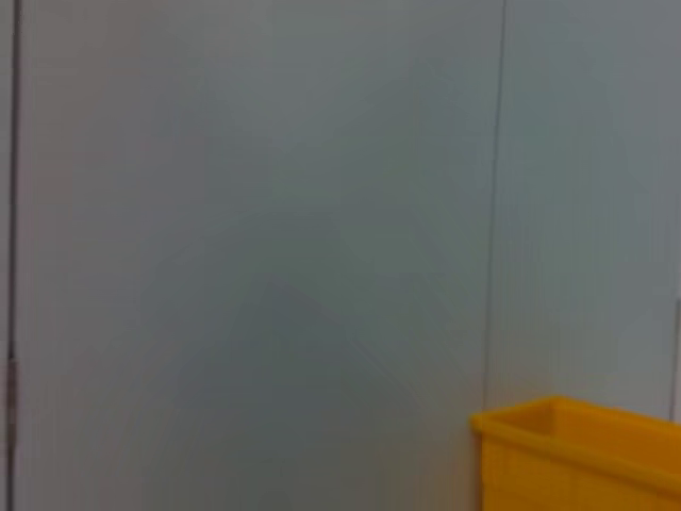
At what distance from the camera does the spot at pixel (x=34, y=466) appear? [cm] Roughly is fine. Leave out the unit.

34

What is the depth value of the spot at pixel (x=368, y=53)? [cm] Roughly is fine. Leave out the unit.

47

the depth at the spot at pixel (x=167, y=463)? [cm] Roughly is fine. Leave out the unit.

38

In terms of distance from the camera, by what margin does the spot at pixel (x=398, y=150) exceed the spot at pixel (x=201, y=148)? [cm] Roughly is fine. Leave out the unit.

11

